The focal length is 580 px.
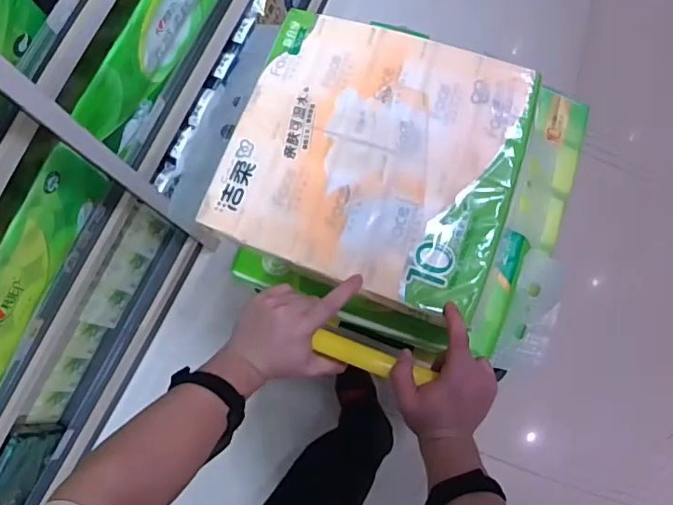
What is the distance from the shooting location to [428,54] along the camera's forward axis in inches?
23.55

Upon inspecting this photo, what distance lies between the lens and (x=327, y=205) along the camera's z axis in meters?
0.578

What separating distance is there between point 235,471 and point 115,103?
35.69 inches

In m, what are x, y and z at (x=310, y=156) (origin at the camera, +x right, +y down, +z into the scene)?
(-0.027, -0.099, 0.590)

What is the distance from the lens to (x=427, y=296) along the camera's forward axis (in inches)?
21.84

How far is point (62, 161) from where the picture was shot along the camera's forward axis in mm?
807

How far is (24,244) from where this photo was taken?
0.805 m

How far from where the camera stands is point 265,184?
1.952 feet

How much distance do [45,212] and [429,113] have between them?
2.010 ft

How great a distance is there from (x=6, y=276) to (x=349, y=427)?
0.802 m

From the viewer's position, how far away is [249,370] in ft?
1.767

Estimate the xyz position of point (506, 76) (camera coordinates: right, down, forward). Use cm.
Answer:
(19.0, -17.8, 58.3)

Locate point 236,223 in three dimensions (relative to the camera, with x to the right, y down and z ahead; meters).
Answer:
(-0.104, -0.031, 0.592)

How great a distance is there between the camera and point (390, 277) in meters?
0.559

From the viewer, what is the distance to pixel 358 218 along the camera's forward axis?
57.2 centimetres
